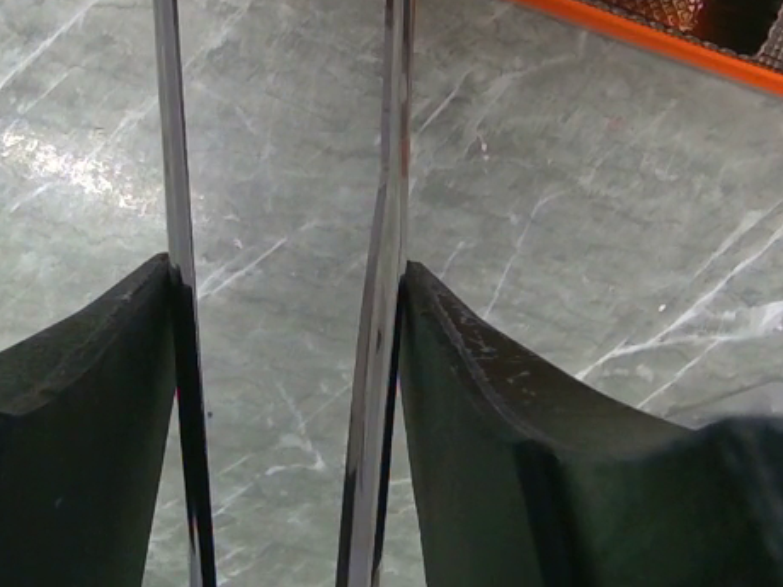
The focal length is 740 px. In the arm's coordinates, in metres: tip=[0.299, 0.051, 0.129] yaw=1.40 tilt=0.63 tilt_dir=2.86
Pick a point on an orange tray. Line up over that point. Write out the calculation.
Orange tray: pixel (766, 75)
Going straight down, the gripper lands at: (279, 150)
Gap right in the image ≈ 0.136 m
Gap up in the image ≈ 0.035 m
Image right, in the arm's axes = (cos(yaw), sin(yaw)) = (cos(1.40), sin(1.40)) = (0.170, 0.985)
Image up, in the arm's axes = (-sin(yaw), cos(yaw)) = (-0.985, 0.170)
Move = gap right × image right + gap up × image up = 0.136 × (0.170, 0.985) + 0.035 × (-0.985, 0.170) = (-0.011, 0.140) m
Target = tip + move = (0.299, 0.051) + (-0.011, 0.140) = (0.288, 0.191) m
Distance to move = √((-0.011)² + 0.140²) = 0.140 m
Lined up before moving (within 0.02 m)? 0.140 ≥ 0.02, so no
